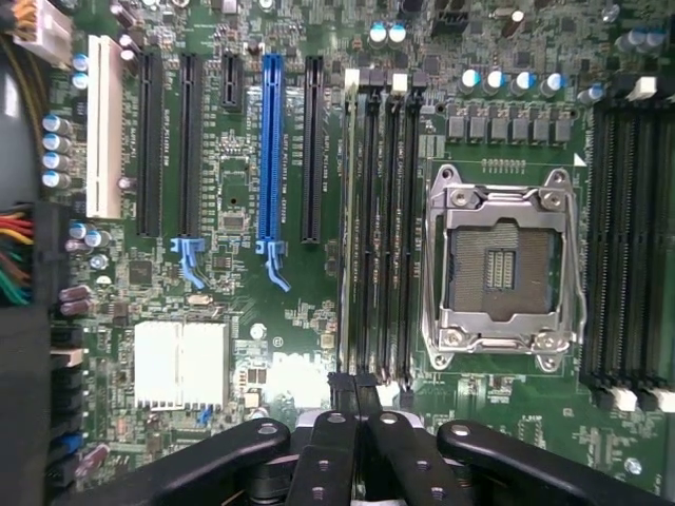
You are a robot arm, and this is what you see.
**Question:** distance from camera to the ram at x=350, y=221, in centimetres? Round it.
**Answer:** 21 centimetres

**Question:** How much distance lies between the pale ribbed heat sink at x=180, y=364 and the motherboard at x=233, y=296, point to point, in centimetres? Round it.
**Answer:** 4 centimetres

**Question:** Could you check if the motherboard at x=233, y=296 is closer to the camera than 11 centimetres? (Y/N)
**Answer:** N

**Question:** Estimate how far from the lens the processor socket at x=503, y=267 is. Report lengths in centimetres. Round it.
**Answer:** 21 centimetres

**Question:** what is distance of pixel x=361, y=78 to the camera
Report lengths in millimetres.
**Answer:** 195 millimetres

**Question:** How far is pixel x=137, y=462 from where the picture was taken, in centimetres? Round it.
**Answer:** 22 centimetres

